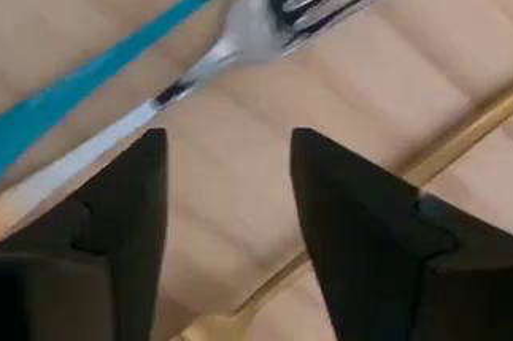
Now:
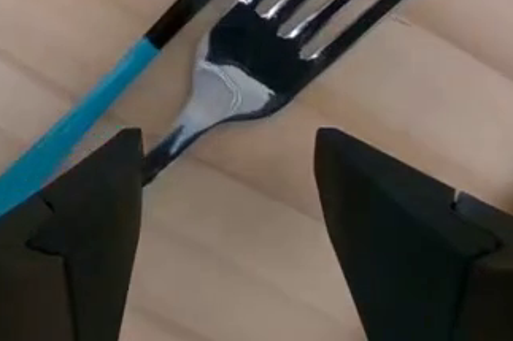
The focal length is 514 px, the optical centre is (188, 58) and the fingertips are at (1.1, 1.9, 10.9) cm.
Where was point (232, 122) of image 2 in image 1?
[242, 65]
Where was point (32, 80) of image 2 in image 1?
[98, 9]
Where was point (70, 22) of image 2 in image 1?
out of view
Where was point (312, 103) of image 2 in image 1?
[299, 59]
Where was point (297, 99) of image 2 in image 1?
[290, 55]
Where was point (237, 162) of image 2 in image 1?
[240, 92]
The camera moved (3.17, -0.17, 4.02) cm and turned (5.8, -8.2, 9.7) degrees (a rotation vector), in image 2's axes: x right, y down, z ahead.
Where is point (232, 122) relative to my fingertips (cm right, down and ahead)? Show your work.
In image 1: (242, 65)
Lens distortion: small
Without the rotation = (242, 65) rotated by (-5.8, 8.2, -9.7) degrees = (323, 102)
Shift in x = 323 - 232 = 91 px
Pixels from centre = 323 - 188 = 135 px
Depth = (focal length · move right - pixels from centre · move ahead) / shift = (514 · 3.17 - 135 · 4.02) / 91 = (1629.38 - 542.7) / 91 = 1086.68 / 91 = 11.9 cm
Right of the camera = (x - centre x) · depth / focal length = (232 - 188) · 11.9 / 514 = 1.0 cm
Down from the camera = (y - centre y) · depth / focal length = (122 - 58) · 11.9 / 514 = 1.5 cm
Offset = (right, down, depth) - fingertips = (1.0, 1.5, 11.9) - (1.1, 1.9, 10.9) = (-0.1, -0.4, 1.0) cm
Between the fingers? maybe
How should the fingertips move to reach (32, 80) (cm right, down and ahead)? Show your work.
In image 1: (98, 9)
Lens distortion: small
Without the rotation = (98, 9) rotated by (-5.8, 8.2, -9.7) degrees = (170, 71)
Shift in x = 170 - 32 = 138 px
Pixels from centre = 170 - 188 = -18 px
Depth = (focal length · move right - pixels from centre · move ahead) / shift = (514 · 3.17 - (-18) · 4.02) / 138 = (1629.38 - (-72.36)) / 138 = 1701.74 / 138 = 12.3 cm
Right of the camera = (x - centre x) · depth / focal length = (32 - 188) · 12.3 / 514 = -3.7 cm
Down from the camera = (y - centre y) · depth / focal length = (80 - 58) · 12.3 / 514 = 0.5 cm
Offset = (right, down, depth) - fingertips = (-3.7, 0.5, 12.3) - (1.1, 1.9, 10.9) = (-4.8, -1.4, 1.4) cm
Between the fingers? no
